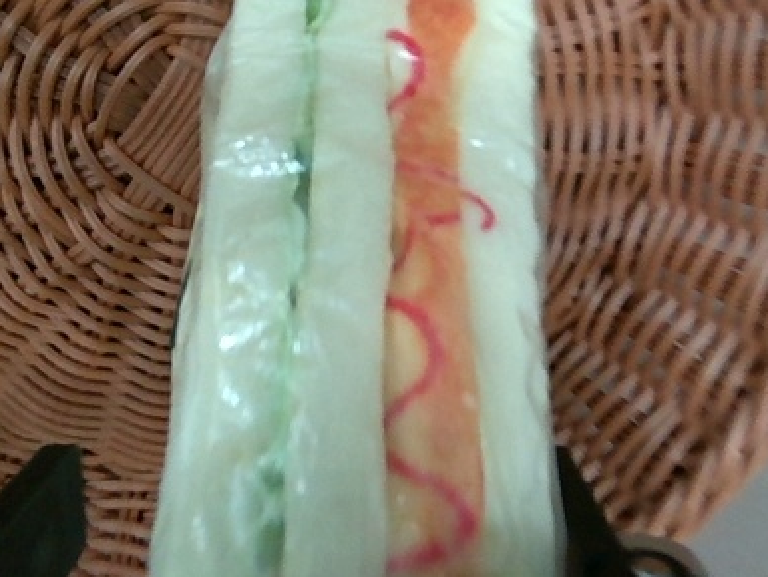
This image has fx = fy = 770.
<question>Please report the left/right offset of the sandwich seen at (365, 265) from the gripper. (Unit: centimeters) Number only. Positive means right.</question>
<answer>+1.1</answer>
